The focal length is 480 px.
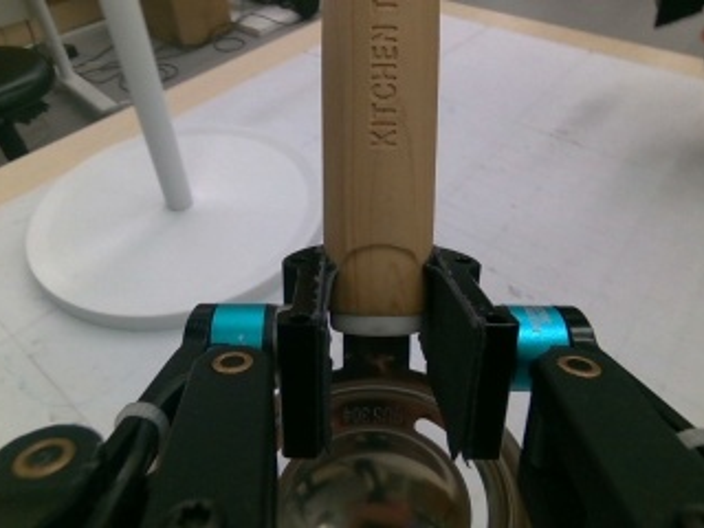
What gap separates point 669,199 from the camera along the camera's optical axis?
1.187 ft

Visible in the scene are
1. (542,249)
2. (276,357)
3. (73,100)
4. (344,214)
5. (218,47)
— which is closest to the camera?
(276,357)

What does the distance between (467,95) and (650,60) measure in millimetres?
249

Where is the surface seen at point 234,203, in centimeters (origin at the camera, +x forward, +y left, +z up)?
(33.5, 8.4, 4.3)

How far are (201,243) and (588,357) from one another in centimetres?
27.0

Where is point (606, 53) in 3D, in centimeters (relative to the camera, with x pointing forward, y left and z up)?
(56.0, -29.2, 24.3)

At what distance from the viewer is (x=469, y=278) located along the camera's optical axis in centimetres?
9.4

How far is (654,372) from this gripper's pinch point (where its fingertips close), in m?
0.218

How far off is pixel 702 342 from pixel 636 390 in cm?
26.2

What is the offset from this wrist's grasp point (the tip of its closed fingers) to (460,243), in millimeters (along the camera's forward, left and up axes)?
(212, -68, 20)

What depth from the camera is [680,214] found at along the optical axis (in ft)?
1.142

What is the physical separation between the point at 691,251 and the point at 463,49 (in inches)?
13.67

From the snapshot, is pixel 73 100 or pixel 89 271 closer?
pixel 89 271

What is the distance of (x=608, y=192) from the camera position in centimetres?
36.7

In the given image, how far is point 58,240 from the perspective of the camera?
30.2 cm

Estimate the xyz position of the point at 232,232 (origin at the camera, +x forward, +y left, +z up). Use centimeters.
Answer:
(31.4, 8.0, 2.1)

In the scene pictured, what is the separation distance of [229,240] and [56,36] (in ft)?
6.085

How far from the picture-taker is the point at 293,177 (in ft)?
1.174

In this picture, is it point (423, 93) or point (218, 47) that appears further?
point (218, 47)

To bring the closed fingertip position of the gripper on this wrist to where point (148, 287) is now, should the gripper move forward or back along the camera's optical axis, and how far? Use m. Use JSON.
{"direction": "forward", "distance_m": 0.164}

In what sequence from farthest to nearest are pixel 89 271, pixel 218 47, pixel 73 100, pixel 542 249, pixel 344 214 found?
1. pixel 218 47
2. pixel 73 100
3. pixel 542 249
4. pixel 89 271
5. pixel 344 214

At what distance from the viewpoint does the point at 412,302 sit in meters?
0.105

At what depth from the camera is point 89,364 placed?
0.829 feet

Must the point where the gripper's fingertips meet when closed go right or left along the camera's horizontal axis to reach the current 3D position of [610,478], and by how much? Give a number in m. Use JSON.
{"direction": "right", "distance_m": 0.021}

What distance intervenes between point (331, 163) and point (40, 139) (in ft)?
6.021

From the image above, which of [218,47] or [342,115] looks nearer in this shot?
[342,115]

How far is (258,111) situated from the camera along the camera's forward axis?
45.4cm
